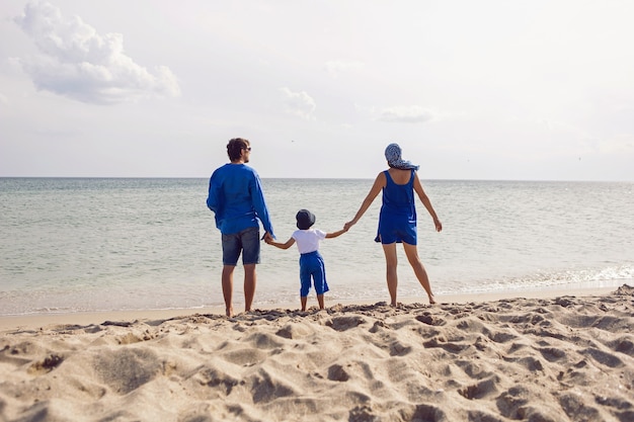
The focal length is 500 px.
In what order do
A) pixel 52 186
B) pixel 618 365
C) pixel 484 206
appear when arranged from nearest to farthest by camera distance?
pixel 618 365 → pixel 484 206 → pixel 52 186

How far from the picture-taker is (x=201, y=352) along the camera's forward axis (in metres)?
3.63

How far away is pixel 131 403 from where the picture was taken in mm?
2795

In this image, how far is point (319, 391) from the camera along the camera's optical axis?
3.06 metres

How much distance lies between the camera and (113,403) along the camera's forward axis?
112 inches

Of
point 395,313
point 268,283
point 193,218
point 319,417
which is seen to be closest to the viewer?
point 319,417

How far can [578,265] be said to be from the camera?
1056cm

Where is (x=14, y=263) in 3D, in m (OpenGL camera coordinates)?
(-6.04, -1.05, -9.91)

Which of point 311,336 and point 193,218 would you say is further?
point 193,218

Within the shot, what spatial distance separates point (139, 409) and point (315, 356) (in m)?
1.26

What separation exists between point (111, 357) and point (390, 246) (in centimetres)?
325

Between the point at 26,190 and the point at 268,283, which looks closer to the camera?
the point at 268,283

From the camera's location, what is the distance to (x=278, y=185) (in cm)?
7331

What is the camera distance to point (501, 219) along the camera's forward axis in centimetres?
2095

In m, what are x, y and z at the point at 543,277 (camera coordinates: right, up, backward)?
(4.30, -1.27, -9.41)

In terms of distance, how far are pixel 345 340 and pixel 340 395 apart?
3.06 feet

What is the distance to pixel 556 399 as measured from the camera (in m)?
3.00

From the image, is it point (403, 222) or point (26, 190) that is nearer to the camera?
point (403, 222)

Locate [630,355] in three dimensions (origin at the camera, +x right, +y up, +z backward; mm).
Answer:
(2356, -1088, -3725)

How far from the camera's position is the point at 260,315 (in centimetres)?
530

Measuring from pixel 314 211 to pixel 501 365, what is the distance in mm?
23285

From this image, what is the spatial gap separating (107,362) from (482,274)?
25.8ft

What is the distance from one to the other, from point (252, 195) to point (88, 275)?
17.3 ft
